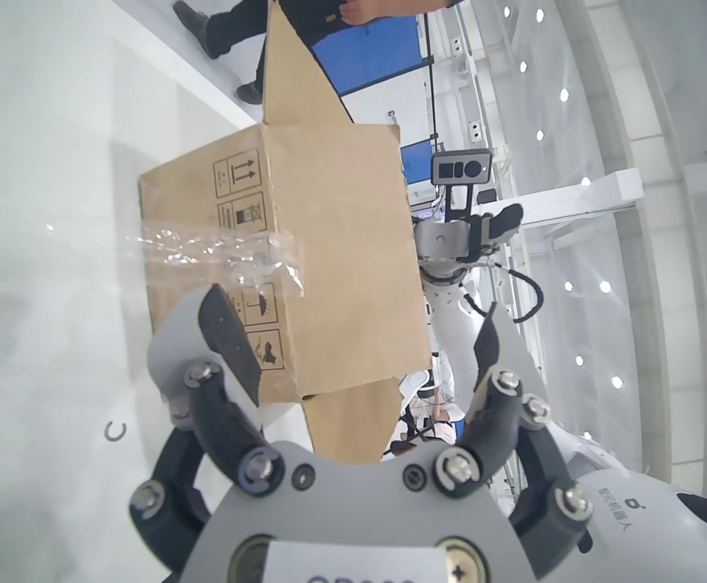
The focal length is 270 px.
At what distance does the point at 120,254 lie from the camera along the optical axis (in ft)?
0.80

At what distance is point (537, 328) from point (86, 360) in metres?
7.28

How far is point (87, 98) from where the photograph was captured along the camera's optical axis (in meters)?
0.22

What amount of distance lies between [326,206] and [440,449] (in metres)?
0.20

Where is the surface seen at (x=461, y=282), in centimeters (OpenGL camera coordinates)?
(13.4, 1.1, -35.3)

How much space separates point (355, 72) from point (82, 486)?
3.32m

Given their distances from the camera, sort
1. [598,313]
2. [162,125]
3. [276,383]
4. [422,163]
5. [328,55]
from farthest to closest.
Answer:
[598,313] > [422,163] > [328,55] > [162,125] > [276,383]

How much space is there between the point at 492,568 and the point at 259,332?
0.649 ft

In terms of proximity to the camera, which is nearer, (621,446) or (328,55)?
(328,55)

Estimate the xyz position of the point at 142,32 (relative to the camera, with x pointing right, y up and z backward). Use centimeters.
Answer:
(-25.8, 30.4, -27.7)

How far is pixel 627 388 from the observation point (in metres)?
4.81

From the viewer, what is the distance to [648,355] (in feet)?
14.32

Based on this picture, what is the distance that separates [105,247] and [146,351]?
0.344 ft

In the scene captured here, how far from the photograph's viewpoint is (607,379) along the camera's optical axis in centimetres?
516.1

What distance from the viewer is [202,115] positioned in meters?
0.36

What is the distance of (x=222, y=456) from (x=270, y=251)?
16.6 centimetres

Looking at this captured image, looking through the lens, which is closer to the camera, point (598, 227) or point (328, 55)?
point (328, 55)

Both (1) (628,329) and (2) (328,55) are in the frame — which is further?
(1) (628,329)

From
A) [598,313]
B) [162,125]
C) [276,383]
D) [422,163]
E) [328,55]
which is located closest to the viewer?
[276,383]

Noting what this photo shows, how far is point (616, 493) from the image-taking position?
13.02 inches

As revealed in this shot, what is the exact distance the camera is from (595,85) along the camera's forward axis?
3.82 m

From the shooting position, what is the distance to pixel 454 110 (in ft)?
17.43

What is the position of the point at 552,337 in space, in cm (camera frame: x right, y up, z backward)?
(440.1, -106.5, -595.0)
